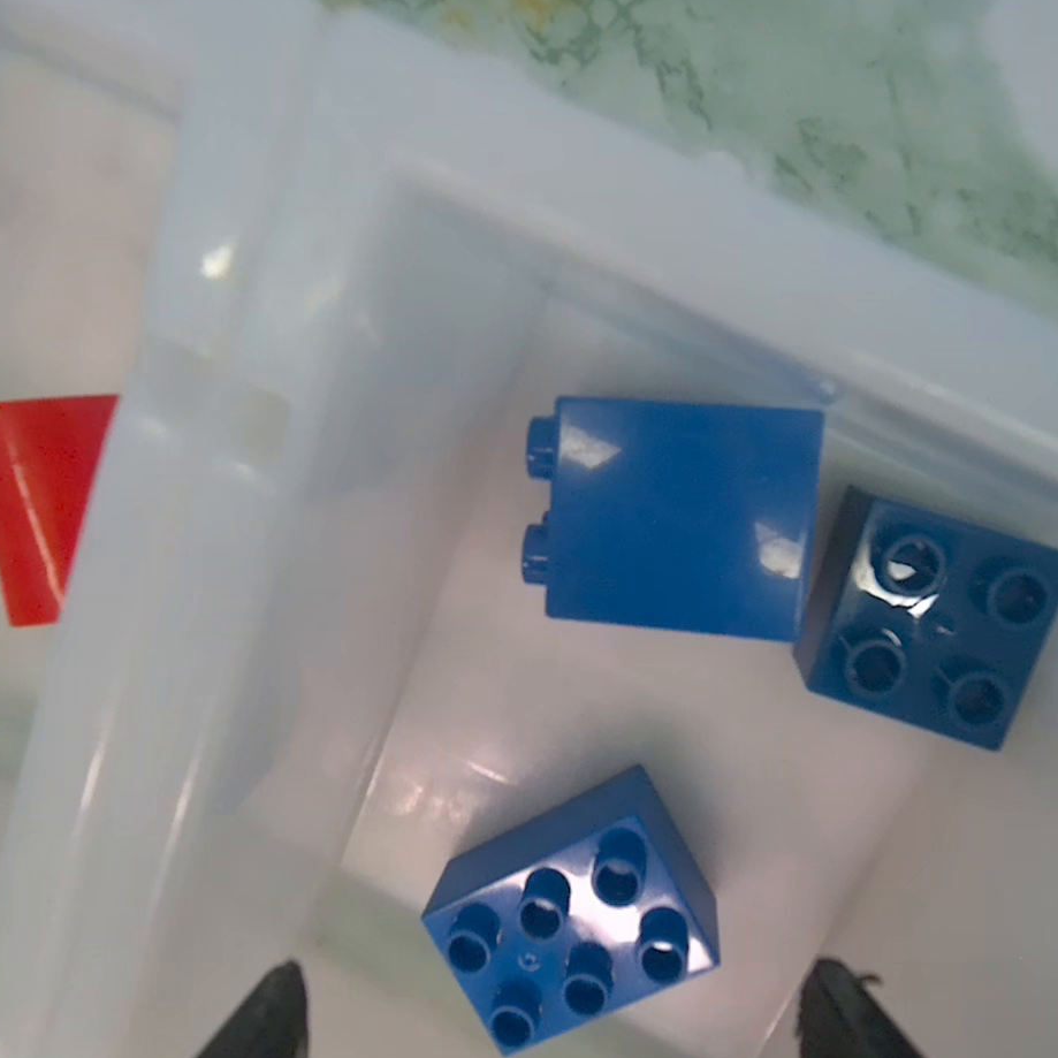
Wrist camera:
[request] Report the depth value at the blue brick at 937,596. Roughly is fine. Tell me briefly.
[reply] Looks like 5 inches.
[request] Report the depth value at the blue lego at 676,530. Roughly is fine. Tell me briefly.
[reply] Looks like 4 inches.
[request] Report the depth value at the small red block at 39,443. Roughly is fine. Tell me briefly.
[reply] Looks like 5 inches.
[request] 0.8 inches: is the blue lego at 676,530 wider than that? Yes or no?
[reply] yes
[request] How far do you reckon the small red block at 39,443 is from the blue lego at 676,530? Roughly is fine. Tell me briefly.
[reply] Close to 4 inches.
